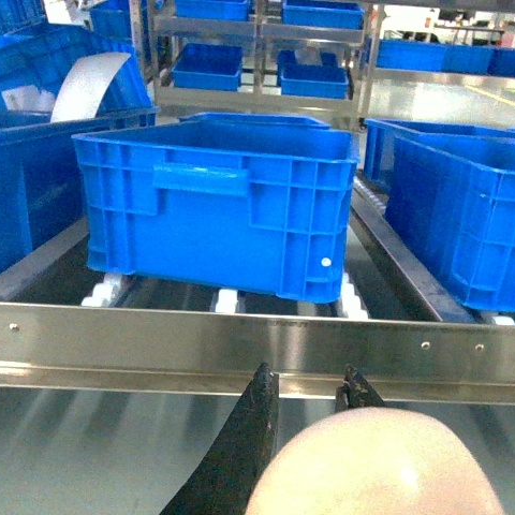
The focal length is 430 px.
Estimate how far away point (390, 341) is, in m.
0.428
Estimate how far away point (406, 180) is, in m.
0.719
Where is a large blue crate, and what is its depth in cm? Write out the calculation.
Location: (212, 203)
Edge pixels: (85, 184), (347, 219)
Span in pixels = sqrt((347 - 85)^2 + (219 - 184)^2) = 264 px
Physical span ≈ 29.1 cm
Distance from the camera = focal length * physical span / span in pixels = 430 * 29.1 / 264 = 47.4 cm
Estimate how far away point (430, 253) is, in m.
0.597
